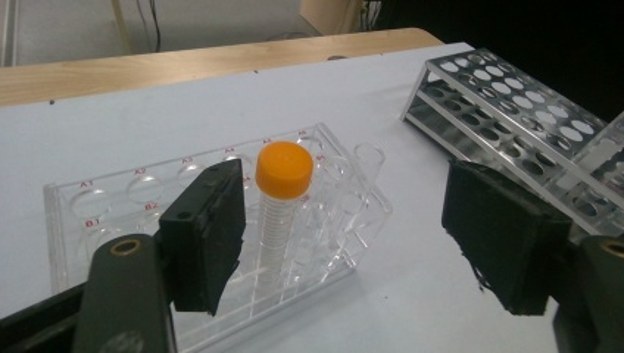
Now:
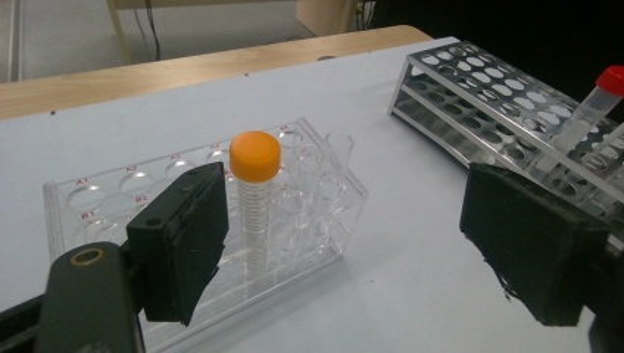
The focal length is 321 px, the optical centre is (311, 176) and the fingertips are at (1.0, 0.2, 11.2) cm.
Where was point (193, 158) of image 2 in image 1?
[206, 162]
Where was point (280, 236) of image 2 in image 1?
[295, 250]
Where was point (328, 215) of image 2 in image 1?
[347, 229]
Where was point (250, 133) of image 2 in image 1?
[280, 144]
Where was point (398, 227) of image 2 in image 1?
[412, 240]
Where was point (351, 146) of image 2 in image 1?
[381, 160]
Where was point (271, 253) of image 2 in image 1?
[284, 267]
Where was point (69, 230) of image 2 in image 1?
[72, 239]
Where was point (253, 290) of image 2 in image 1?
[263, 305]
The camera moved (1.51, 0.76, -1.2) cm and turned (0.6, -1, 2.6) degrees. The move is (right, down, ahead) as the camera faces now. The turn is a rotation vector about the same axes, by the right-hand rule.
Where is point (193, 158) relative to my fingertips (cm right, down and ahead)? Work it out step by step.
Match in image 1: (206, 162)
Lens distortion: small
Corrected for the turn = (206, 162) rotated by (-0.6, 1, -2.6) degrees = (212, 170)
Shift in x = 212 − 193 = 19 px
Pixels from centre = 212 − 311 = -99 px
Depth = (focal length × move right − pixels from centre × move ahead) / shift = (321 × 1.51 − (-99) × (-1.2)) / 19 = (484.71 − 118.8) / 19 = 365.91 / 19 = 19.3 cm
Right of the camera = (x − centre x) × depth / focal length = (193 − 311) × 19.3 / 321 = -7.1 cm
Down from the camera = (y − centre y) × depth / focal length = (158 − 176) × 19.3 / 321 = -1.1 cm
From the fingertips = (right, down, depth) − fingertips = (-7.1, -1.1, 19.3) − (1.0, 0.2, 11.2) = (-8.1, -1.3, 8.1) cm
Between the fingers? no
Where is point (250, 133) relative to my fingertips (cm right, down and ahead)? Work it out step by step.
Match in image 1: (280, 144)
Lens distortion: small
Corrected for the turn = (280, 144) rotated by (-0.6, 1, -2.6) degrees = (284, 149)
Shift in x = 284 − 250 = 34 px
Pixels from centre = 284 − 311 = -27 px
Depth = (focal length × move right − pixels from centre × move ahead) / shift = (321 × 1.51 − (-27) × (-1.2)) / 34 = (484.71 − 32.4) / 34 = 452.31 / 34 = 13.3 cm
Right of the camera = (x − centre x) × depth / focal length = (250 − 311) × 13.3 / 321 = -2.5 cm
Down from the camera = (y − centre y) × depth / focal length = (133 − 176) × 13.3 / 321 = -1.8 cm
From the fingertips = (right, down, depth) − fingertips = (-2.5, -1.8, 13.3) − (1.0, 0.2, 11.2) = (-3.5, -2.0, 2.1) cm
Between the fingers? no
